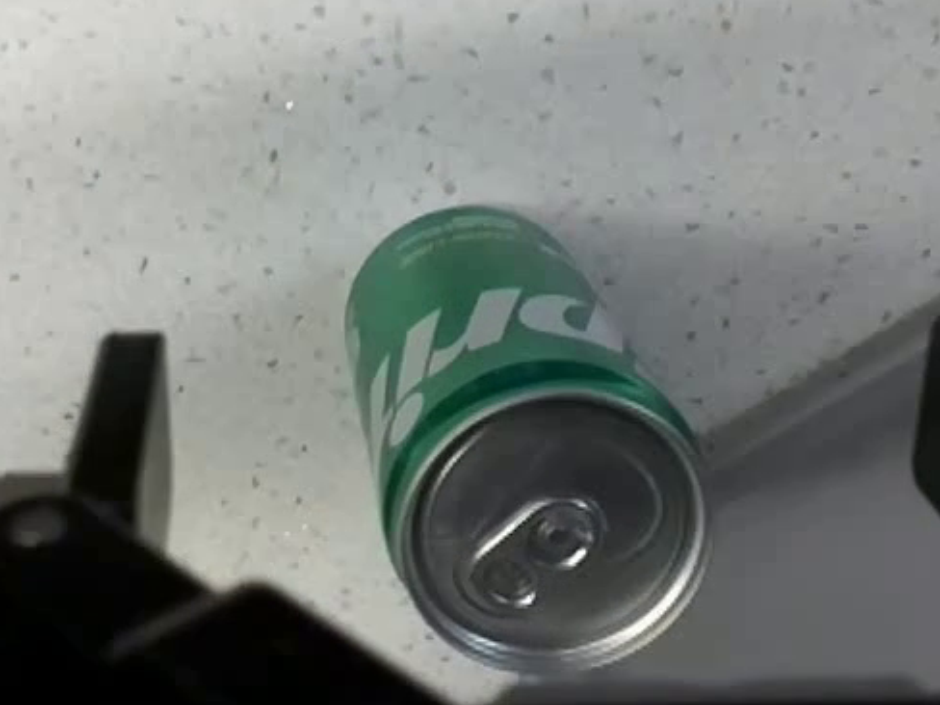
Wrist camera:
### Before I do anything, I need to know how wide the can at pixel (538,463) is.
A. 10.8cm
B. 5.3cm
B

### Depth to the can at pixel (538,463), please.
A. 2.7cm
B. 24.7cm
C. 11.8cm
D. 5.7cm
B

